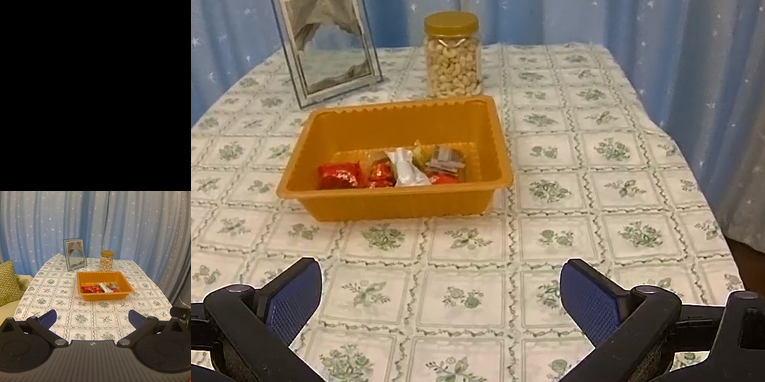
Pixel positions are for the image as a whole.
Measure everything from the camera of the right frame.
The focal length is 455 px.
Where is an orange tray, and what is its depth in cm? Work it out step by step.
Pixel: (400, 205)
Opposite edges: (284, 170), (506, 153)
Size in the image = sqrt((506 - 284)^2 + (170 - 153)^2) = 223 px
Actual size ≈ 27.1 cm
Distance from the camera = focal length * actual size / size in the image = 455 * 27.1 / 223 = 55.3 cm
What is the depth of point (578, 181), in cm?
57.3
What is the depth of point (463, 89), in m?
0.773
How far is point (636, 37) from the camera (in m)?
1.043
